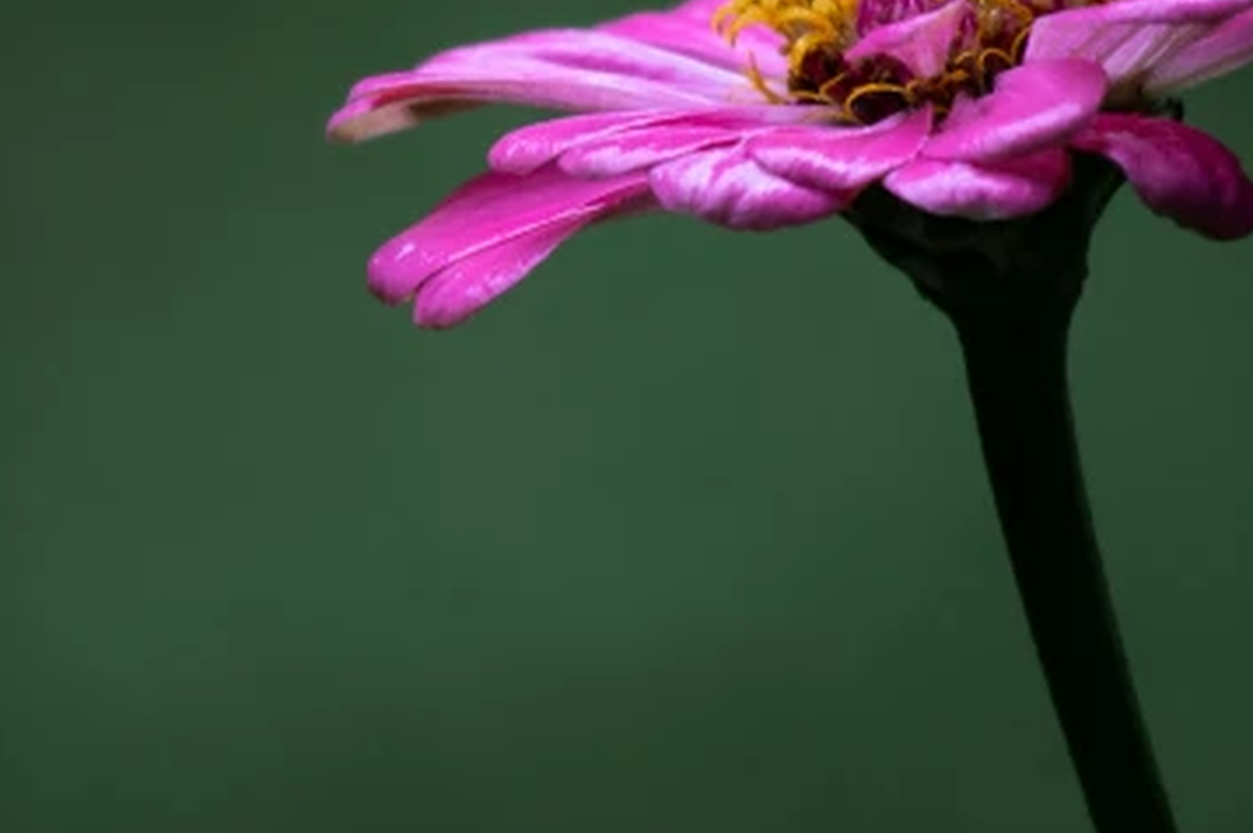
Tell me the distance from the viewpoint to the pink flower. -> About 6.2 inches
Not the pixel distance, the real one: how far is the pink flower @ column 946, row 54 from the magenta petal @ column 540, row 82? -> About 0.9 inches
